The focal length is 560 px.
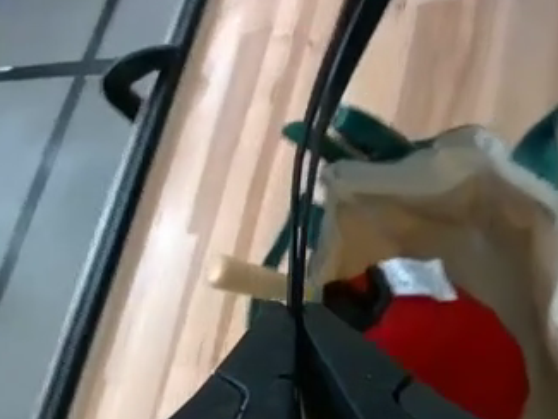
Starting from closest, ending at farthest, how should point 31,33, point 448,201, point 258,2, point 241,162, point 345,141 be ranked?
1. point 345,141
2. point 448,201
3. point 241,162
4. point 258,2
5. point 31,33

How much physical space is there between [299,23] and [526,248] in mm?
346

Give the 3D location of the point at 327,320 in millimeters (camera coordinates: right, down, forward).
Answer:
(8, 19, 95)

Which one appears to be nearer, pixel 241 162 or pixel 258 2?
pixel 241 162

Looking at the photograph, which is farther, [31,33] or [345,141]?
[31,33]

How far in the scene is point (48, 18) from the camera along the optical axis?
262.9 cm

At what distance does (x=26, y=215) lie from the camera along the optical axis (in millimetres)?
2117

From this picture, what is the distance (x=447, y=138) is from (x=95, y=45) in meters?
2.328

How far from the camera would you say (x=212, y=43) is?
2.067ft

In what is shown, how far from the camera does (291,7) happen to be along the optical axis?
0.598 meters

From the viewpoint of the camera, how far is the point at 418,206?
0.332m

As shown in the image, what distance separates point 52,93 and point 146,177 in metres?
2.030

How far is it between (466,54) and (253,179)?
21.1 cm

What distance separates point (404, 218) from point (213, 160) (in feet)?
0.868

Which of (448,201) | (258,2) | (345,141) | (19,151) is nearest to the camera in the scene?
(345,141)

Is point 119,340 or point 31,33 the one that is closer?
point 119,340

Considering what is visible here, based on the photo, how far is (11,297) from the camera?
196.5 cm

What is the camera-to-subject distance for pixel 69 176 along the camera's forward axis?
6.850 ft

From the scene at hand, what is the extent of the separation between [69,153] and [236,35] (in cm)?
171.5

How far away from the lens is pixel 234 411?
0.064 m

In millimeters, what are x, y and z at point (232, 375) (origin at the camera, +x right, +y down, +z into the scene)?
(-6, 22, 74)

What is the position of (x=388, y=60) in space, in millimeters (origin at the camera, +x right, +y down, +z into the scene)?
(97, -132, 514)

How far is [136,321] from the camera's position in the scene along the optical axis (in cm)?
51.2
